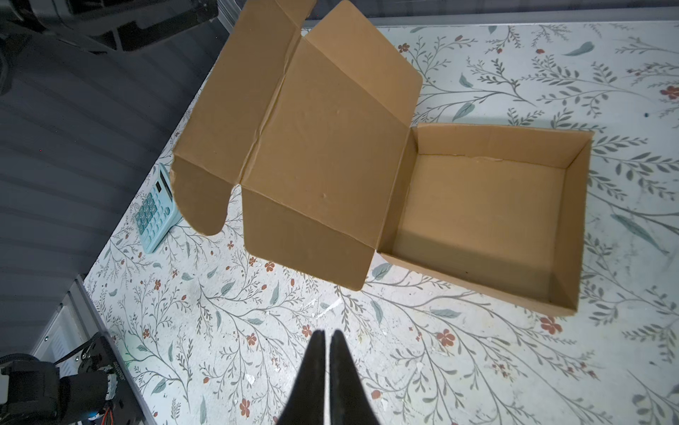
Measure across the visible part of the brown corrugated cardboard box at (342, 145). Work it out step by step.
True span ≈ 30.9 cm
Edge pixels: (204, 86), (581, 249)
Span in pixels = √((581 − 204)² + (249 − 86)²) = 411 px
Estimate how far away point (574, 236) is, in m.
0.20
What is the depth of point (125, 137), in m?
0.57
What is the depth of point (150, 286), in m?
0.46
